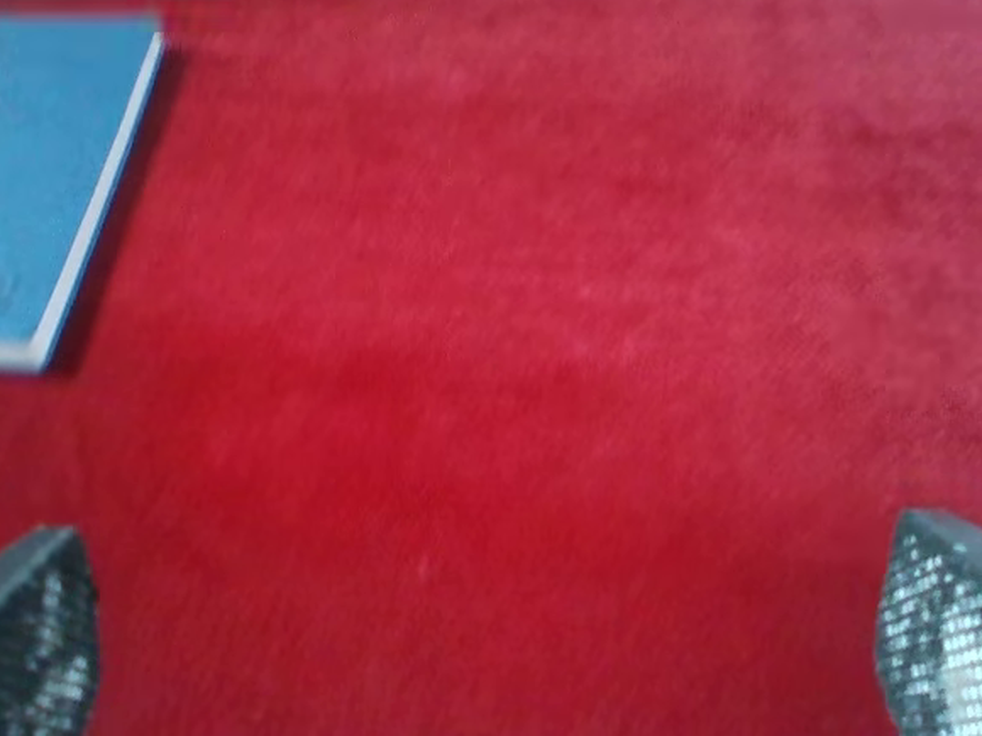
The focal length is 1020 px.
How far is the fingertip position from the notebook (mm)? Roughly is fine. 413
